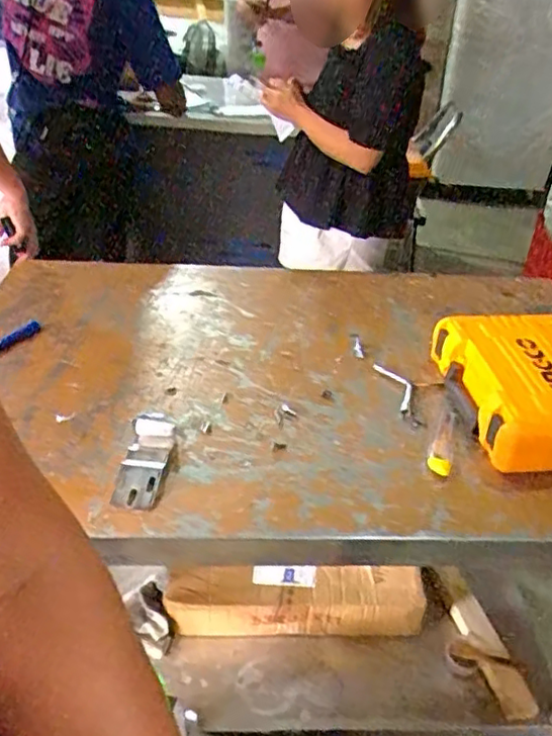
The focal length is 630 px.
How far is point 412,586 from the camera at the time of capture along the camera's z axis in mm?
1307

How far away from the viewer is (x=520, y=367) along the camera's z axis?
955 millimetres

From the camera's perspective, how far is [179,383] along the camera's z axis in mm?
1054

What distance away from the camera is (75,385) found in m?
1.035

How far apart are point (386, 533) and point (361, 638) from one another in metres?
0.658

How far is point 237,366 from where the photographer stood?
43.40 inches

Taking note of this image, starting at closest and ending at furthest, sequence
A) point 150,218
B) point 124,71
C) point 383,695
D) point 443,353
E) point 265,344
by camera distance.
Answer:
1. point 443,353
2. point 265,344
3. point 383,695
4. point 124,71
5. point 150,218

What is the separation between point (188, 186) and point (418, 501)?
164.0 centimetres

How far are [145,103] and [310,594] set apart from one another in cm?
163.1

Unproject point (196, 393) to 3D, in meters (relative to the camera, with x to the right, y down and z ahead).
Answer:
(-0.129, 0.042, 1.033)

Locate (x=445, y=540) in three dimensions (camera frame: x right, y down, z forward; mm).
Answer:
(217, 221, 809)

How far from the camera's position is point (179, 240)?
229.2 centimetres

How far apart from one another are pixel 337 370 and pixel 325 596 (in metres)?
0.526

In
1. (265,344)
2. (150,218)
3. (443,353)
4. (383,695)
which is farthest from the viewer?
(150,218)

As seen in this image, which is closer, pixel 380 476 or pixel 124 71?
pixel 380 476

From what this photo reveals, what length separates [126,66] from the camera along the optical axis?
2059mm

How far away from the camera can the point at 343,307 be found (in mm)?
1287

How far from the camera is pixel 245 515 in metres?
0.817

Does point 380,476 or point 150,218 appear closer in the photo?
point 380,476

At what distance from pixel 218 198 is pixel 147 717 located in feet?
6.440

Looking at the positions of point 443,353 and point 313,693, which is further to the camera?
point 313,693

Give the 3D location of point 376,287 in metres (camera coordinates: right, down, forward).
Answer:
(0.215, -0.171, 1.346)

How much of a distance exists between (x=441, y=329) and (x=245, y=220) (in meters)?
1.183
